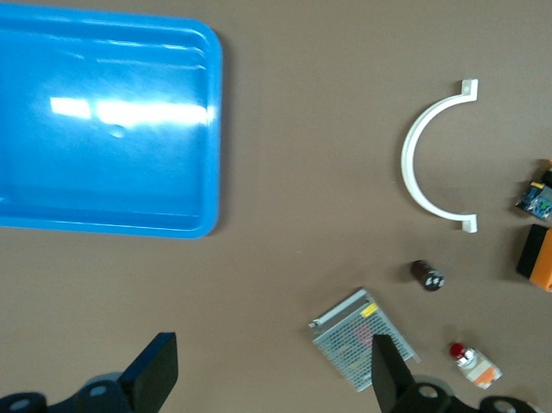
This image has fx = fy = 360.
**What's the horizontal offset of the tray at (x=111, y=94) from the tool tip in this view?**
It comes to 22.7cm left.

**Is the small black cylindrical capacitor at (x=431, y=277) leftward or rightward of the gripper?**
The small black cylindrical capacitor at (x=431, y=277)? right.

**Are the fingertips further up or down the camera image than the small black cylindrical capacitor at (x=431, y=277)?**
The fingertips are further down in the camera image.

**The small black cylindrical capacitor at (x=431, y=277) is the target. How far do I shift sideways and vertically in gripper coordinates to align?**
Move the gripper 18.7cm right and 3.8cm down.

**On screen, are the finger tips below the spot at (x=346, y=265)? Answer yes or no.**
Yes.

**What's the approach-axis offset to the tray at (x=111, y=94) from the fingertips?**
30.4cm more.

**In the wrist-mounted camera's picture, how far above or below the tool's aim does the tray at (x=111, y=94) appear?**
Roughly 19.9cm up.

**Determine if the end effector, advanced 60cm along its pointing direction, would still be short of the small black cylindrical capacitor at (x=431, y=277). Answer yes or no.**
no

